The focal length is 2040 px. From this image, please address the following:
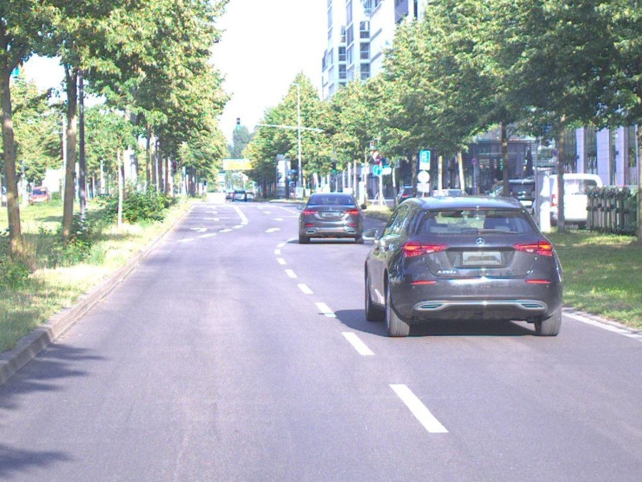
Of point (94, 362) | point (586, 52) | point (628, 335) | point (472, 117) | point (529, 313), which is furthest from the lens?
point (472, 117)

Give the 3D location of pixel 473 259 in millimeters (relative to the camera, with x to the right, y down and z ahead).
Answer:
(1480, 179, 19852)

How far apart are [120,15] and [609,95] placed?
14671mm

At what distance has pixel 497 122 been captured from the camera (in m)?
59.9

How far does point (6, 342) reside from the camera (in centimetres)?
1835

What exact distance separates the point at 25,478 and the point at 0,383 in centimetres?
398

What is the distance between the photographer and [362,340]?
21.0 m

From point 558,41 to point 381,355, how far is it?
23.2 m

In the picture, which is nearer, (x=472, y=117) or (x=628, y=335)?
(x=628, y=335)

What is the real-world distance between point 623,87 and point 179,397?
2924 centimetres

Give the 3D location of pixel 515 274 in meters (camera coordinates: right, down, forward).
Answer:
(1.88, 0.32, 19.85)

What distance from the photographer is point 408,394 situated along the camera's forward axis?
51.0 feet

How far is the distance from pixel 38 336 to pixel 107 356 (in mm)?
681

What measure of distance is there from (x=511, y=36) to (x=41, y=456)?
4054 cm

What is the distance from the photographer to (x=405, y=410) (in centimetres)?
1448

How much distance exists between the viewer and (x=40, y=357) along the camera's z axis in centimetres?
1734

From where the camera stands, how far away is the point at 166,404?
48.6 ft

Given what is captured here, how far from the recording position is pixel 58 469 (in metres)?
11.4

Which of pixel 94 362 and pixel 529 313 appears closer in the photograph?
pixel 94 362

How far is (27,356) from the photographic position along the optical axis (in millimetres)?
17339

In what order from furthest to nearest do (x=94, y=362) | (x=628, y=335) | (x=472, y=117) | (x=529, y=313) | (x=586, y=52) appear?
(x=472, y=117) > (x=586, y=52) > (x=628, y=335) > (x=529, y=313) > (x=94, y=362)

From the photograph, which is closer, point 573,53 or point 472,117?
point 573,53

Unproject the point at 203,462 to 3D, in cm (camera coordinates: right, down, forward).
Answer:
(-67, 126, 1166)
